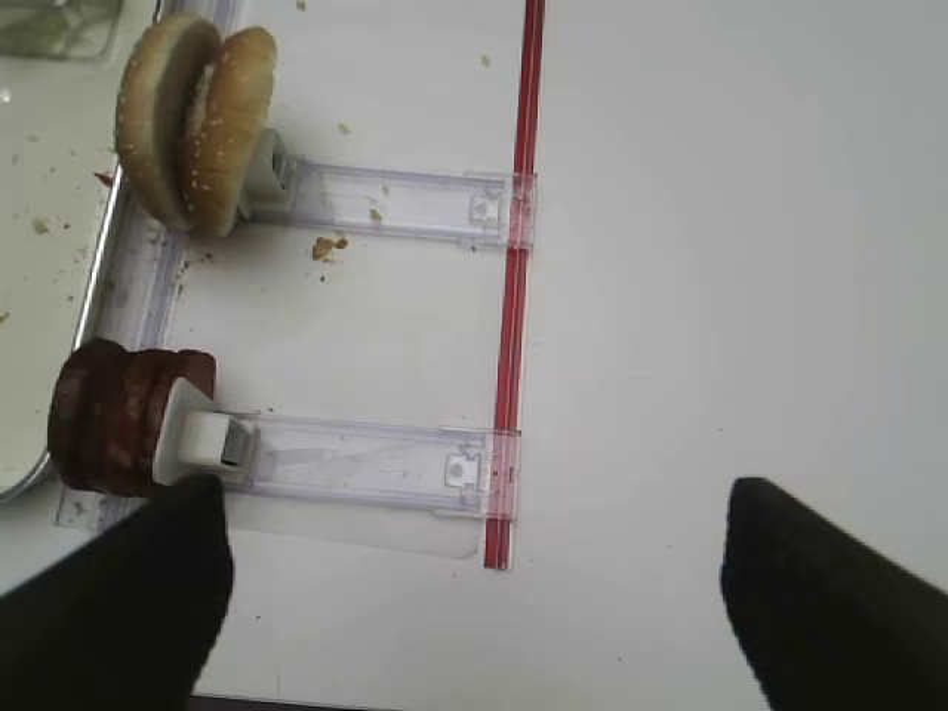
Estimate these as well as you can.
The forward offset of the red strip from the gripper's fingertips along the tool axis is 27.6 centimeters.
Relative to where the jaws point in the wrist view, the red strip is 2.3 centimeters up.
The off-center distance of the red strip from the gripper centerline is 2.6 centimeters to the right.
